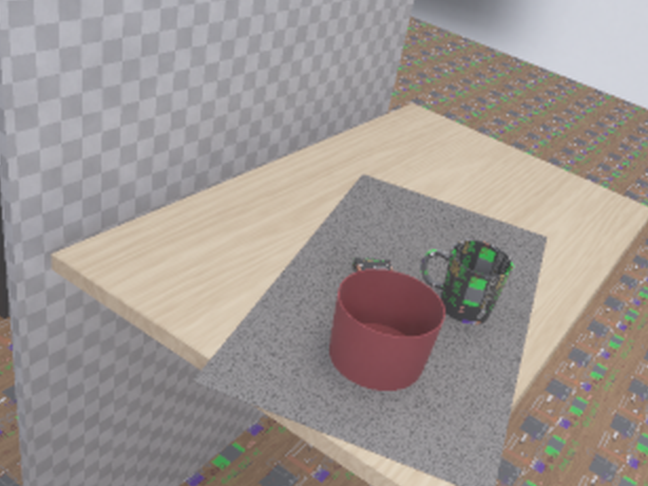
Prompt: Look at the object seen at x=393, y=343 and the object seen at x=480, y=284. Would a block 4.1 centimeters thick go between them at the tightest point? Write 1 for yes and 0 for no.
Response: 1

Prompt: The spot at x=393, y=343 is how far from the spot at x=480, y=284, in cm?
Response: 20.5

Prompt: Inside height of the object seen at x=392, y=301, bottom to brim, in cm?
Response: 8.5

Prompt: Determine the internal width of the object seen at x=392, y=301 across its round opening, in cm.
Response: 13.0

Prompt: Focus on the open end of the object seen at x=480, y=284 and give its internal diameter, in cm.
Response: 8.6

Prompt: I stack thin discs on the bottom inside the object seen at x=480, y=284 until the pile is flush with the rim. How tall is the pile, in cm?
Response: 8.7

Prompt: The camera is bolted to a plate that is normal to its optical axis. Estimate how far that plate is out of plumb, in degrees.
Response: 32

